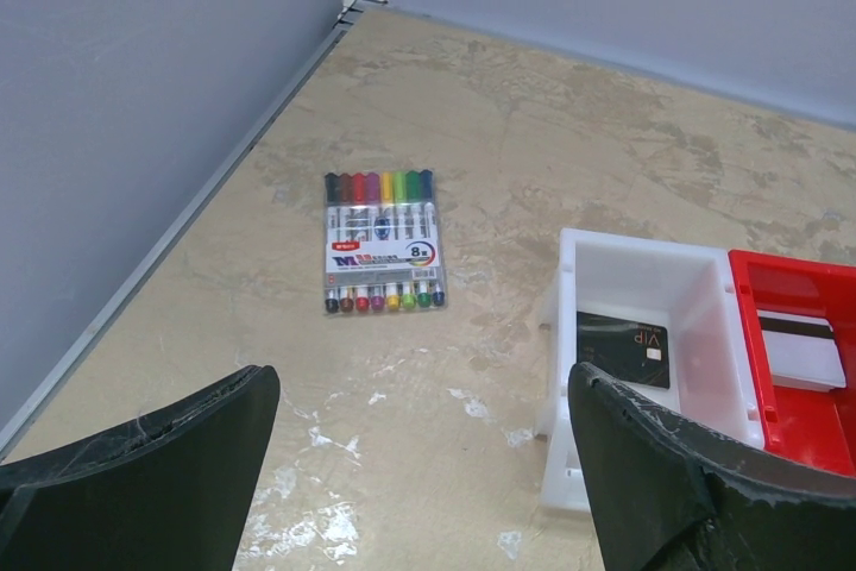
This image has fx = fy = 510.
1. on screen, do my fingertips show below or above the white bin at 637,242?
below
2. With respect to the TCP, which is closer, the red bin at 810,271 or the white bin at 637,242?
white bin
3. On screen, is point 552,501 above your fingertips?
no
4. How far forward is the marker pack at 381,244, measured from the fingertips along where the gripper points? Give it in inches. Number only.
9.3
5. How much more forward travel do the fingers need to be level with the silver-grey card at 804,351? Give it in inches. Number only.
5.7
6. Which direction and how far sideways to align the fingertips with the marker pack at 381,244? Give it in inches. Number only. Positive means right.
-1.9
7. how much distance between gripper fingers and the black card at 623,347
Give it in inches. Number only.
11.4
